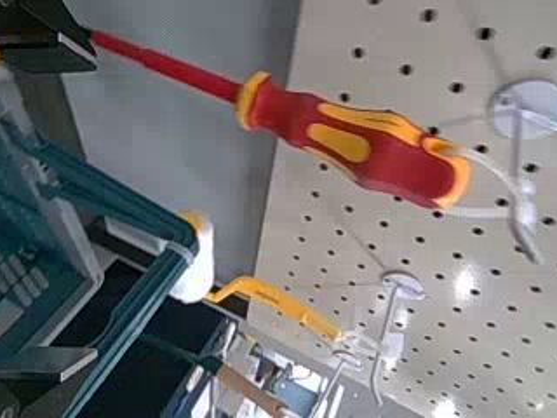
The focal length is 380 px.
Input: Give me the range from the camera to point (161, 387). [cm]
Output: Point (161, 387) sits about 142.4 centimetres away.
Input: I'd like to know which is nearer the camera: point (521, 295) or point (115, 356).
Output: Going with point (115, 356).
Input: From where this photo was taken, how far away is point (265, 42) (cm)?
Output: About 26.9 centimetres.
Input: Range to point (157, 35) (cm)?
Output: The depth is 30.6 centimetres.
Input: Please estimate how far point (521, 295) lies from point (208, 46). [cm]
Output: Somewhere around 30.2 centimetres.
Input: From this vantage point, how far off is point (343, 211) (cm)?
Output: About 29.9 centimetres from the camera.
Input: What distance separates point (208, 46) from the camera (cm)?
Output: Maybe 29.1 centimetres.
